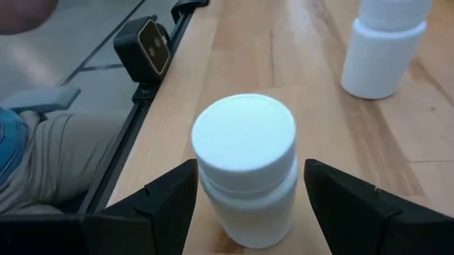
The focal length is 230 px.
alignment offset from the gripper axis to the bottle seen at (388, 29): right by 3.3 in and up by 2.5 in
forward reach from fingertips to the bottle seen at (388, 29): 2.0 in
